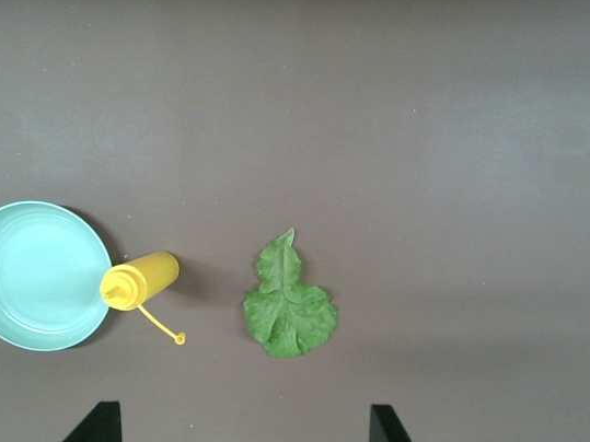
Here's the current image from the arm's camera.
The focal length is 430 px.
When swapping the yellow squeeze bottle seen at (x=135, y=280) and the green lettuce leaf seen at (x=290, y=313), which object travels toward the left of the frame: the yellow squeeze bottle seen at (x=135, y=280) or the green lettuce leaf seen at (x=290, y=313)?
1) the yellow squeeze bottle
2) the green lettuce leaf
2
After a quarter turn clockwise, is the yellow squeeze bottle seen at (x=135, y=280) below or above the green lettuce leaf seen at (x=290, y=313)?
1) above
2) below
1
